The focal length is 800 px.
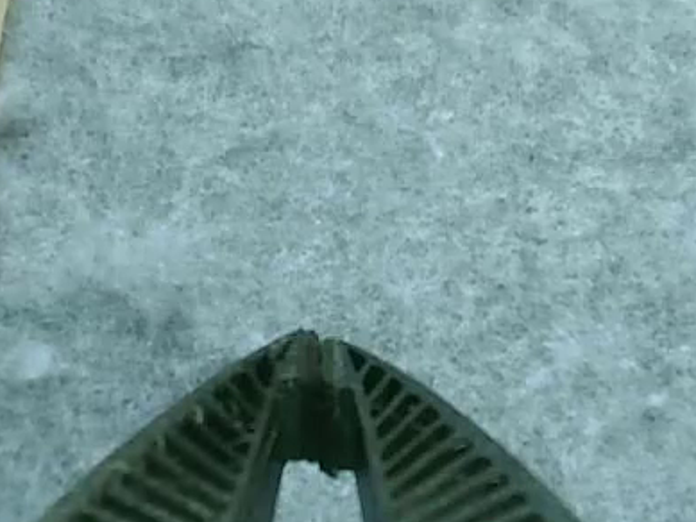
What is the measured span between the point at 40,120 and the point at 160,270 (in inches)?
1.59

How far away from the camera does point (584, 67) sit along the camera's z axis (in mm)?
168

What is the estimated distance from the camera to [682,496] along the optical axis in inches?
5.82

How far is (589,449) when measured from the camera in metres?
0.15

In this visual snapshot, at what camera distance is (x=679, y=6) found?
0.17 m

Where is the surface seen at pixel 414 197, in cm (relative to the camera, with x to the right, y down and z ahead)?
(1.3, -1.3, 16.0)

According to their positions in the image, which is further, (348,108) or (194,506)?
(348,108)

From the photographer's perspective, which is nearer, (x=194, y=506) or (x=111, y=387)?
(x=194, y=506)

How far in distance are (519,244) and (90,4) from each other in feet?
0.34

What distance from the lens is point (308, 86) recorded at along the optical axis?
166 millimetres

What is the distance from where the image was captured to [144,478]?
95mm

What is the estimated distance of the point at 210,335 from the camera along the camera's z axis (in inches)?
6.03

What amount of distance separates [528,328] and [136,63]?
9.6cm

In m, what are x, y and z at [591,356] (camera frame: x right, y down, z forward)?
(0.046, 0.018, 0.153)

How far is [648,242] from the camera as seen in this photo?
0.16 m

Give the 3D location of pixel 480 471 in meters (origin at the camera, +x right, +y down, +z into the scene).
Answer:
(0.016, 0.025, 0.098)

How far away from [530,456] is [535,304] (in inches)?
1.10

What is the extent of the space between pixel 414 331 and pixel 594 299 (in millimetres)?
36

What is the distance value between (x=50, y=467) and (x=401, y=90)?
9.8 cm

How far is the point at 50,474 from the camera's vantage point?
0.15 metres

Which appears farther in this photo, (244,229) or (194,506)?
(244,229)
